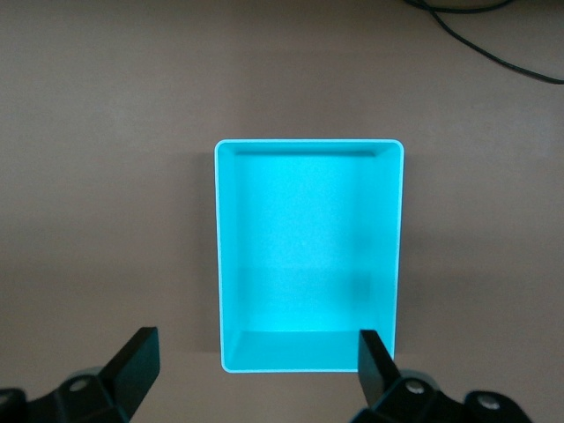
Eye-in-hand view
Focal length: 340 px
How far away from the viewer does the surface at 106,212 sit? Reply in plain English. It's about 531 millimeters away.
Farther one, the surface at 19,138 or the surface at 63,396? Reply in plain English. The surface at 19,138 is deeper.
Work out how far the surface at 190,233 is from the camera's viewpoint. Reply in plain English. The camera is 535 millimeters from the surface at 190,233.
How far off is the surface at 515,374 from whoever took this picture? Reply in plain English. That's 563 millimeters.
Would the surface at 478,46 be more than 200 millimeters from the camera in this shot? Yes.
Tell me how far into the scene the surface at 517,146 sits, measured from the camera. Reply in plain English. It's roughly 516 millimeters from the lens.
